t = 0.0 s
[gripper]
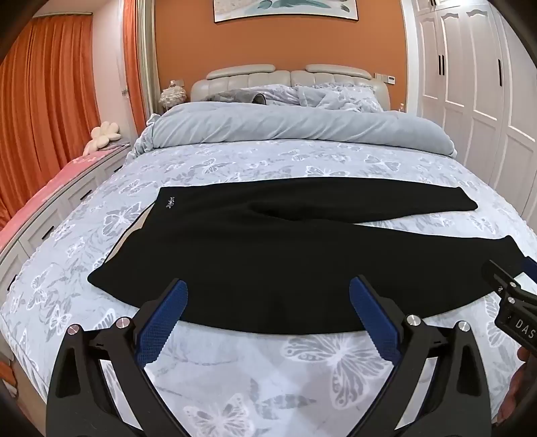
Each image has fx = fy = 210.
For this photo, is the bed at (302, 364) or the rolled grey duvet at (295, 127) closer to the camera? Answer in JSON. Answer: {"answer": "bed"}
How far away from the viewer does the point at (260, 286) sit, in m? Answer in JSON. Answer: {"answer_m": 0.264}
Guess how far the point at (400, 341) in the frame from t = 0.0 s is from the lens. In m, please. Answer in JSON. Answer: {"answer_m": 0.058}
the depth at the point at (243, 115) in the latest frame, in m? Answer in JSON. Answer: {"answer_m": 0.922}
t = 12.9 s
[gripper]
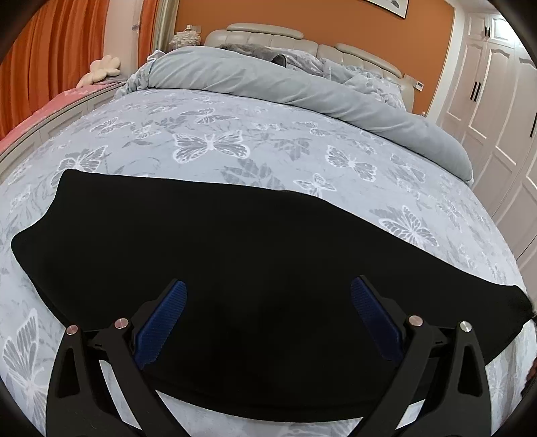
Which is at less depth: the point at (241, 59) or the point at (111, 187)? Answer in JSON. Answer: {"answer": "point at (111, 187)"}
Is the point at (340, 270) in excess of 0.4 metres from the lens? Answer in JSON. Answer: {"answer": false}
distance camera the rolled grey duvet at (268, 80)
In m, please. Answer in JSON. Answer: {"answer_m": 0.685}
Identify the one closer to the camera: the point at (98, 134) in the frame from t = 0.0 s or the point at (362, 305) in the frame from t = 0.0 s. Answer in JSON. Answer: {"answer": "point at (362, 305) in the frame from t = 0.0 s"}
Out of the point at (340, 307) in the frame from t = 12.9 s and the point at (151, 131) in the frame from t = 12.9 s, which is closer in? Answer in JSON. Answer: {"answer": "point at (340, 307) in the frame from t = 12.9 s"}
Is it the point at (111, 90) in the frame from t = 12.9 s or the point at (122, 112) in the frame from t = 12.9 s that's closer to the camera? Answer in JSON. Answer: {"answer": "point at (122, 112) in the frame from t = 12.9 s"}
